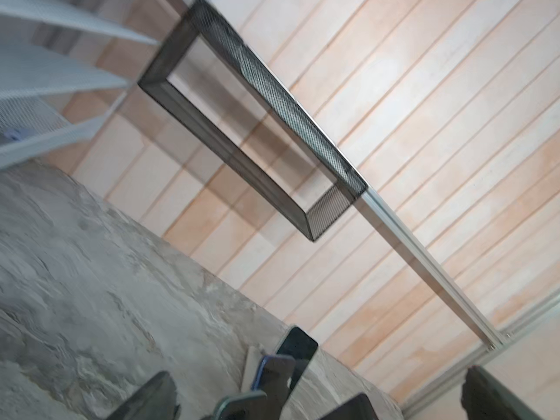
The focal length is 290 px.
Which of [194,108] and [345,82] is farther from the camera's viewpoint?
[345,82]

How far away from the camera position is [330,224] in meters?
0.48

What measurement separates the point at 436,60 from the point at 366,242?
39.2 centimetres

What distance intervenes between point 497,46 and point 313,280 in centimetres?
61.3

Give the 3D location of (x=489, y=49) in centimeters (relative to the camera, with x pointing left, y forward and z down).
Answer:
(-42.0, 53.9, -30.0)

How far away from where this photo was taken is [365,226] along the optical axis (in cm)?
67.6

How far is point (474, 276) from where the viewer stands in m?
0.74

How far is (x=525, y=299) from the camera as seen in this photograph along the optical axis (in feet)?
2.52

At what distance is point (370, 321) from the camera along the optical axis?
783 mm

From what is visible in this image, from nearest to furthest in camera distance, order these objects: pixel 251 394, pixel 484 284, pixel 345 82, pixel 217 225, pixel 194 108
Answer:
pixel 251 394 → pixel 194 108 → pixel 345 82 → pixel 217 225 → pixel 484 284

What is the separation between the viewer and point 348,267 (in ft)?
2.35

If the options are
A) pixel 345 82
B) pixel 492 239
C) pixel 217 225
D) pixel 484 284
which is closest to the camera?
pixel 345 82

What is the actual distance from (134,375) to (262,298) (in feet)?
1.13

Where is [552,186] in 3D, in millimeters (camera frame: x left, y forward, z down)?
(-682, 645, -55)

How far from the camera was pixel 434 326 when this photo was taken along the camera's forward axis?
2.639 feet

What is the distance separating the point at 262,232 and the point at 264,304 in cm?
18.7

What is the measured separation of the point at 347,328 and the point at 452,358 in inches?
15.47

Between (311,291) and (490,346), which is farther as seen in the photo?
(490,346)

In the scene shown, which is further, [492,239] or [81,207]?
[492,239]

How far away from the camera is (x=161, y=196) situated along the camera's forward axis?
621 mm

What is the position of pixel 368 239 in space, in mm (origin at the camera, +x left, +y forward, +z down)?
(-220, 689, 69)

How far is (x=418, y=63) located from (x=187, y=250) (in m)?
0.60

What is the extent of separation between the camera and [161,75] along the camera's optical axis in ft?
1.53
